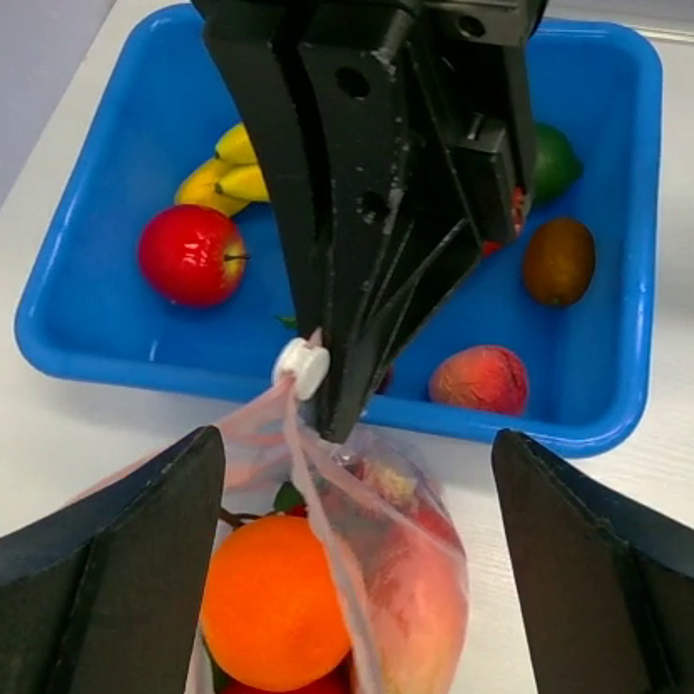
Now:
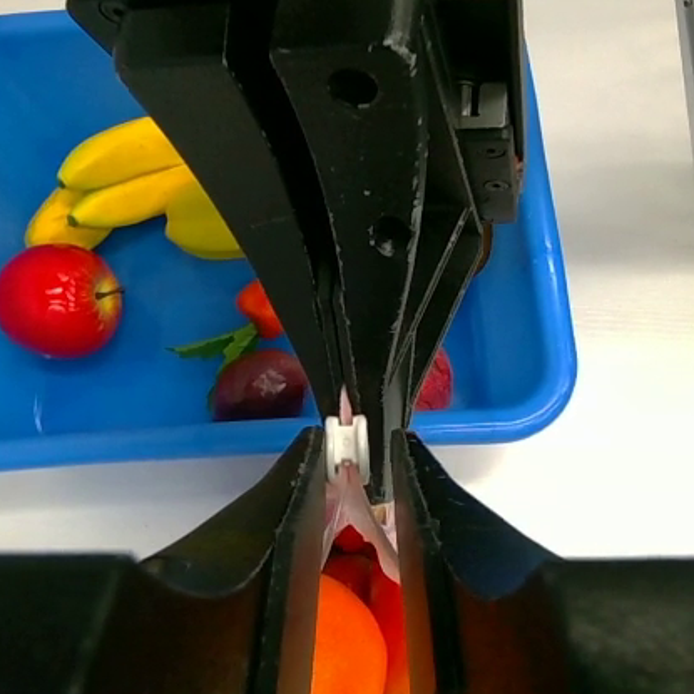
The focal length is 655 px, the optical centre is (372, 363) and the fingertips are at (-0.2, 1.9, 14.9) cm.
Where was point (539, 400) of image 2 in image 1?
[602, 426]
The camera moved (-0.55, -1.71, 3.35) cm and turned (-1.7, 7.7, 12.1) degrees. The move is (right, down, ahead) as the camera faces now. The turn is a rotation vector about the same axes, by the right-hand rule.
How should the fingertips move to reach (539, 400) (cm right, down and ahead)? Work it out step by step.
Match in image 1: (602, 426)
Lens distortion: small
Corrected for the turn = (602, 426) rotated by (1.7, -7.7, -12.1) degrees = (513, 366)
Disparity in y = 366 − 400 = -34 px
Pixels from centre = 366 − 363 = 3 px
Depth = (focal length × move down − pixels from centre × move ahead) ÷ disparity = (655 × (-1.71) − 3 × 3.35) ÷ (-34) = (-1120.05 − 10.05) ÷ (-34) = -1130.1 ÷ (-34) = 33.2 cm
Right of the camera = (x − centre x) × depth ÷ focal length = (539 − 372) × 33.2 ÷ 655 = 8.5 cm
Down from the camera = (y − centre y) × depth ÷ focal length = (400 − 363) × 33.2 ÷ 655 = 1.9 cm
From the fingertips = (right, down, depth) − fingertips = (8.5, 1.9, 33.2) − (-0.2, 1.9, 14.9) = (8.7, 0.0, 18.3) cm
Would closing now pinch that exact spot? no
